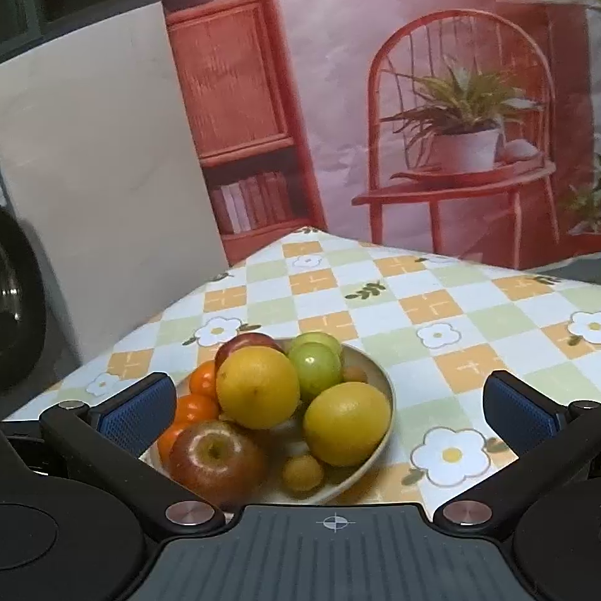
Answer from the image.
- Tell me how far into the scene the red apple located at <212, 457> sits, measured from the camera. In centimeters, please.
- 27.2 cm
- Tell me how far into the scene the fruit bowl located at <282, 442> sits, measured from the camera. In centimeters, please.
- 34.1 cm
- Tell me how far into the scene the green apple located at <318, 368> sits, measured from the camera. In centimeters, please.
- 33.2 cm
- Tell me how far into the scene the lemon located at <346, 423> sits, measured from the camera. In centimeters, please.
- 29.2 cm
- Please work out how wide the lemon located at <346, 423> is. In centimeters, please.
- 5.2 cm
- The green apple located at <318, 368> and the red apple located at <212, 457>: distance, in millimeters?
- 99 mm
